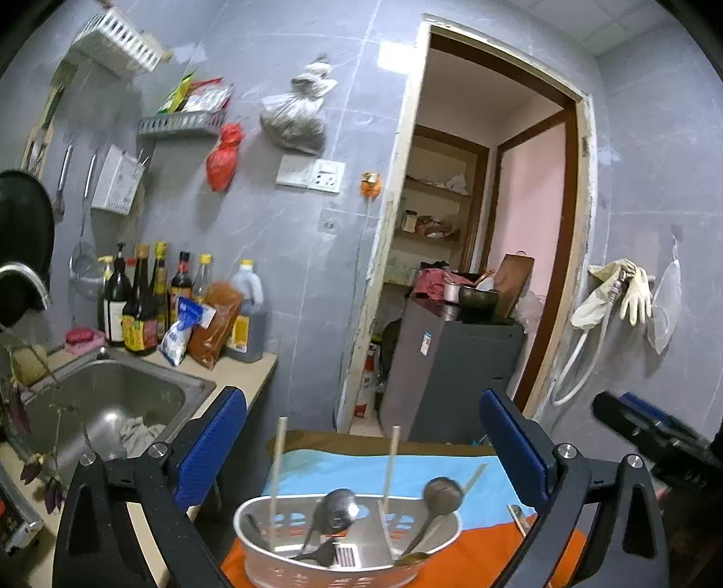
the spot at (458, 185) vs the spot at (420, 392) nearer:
the spot at (420, 392)
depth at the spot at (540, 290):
1224 mm
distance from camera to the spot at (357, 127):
693 mm
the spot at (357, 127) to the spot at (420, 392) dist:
1100 mm
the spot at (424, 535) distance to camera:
194 mm
